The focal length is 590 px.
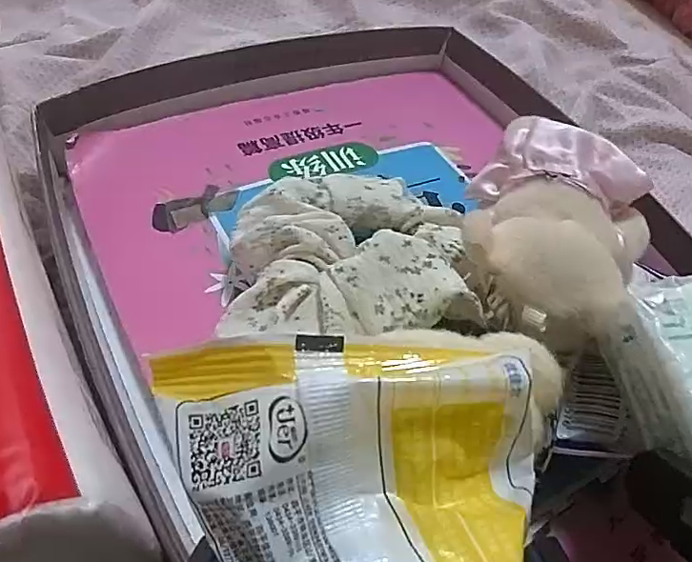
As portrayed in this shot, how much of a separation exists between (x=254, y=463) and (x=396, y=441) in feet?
0.085

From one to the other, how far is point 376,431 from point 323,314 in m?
0.055

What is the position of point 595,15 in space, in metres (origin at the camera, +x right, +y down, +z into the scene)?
(0.186, -0.216, 0.395)

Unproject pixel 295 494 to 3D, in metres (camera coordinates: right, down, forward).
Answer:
(-0.009, 0.038, 0.098)

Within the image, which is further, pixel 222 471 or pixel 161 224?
pixel 161 224

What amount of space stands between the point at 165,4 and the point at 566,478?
0.364 metres

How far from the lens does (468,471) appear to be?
0.106 metres

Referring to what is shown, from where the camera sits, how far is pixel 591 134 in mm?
209

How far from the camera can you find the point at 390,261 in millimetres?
160

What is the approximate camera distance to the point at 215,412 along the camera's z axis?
104 millimetres

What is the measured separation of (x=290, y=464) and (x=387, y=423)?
0.019 meters

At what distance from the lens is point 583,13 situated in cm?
39.4

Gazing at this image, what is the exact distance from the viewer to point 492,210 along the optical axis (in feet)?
0.576

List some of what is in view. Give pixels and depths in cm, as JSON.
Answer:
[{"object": "snack bag", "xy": [371, 538], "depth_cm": 9.5}]

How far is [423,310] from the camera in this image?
15.2cm

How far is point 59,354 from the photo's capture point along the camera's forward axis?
109mm

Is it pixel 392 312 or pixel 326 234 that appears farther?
pixel 326 234
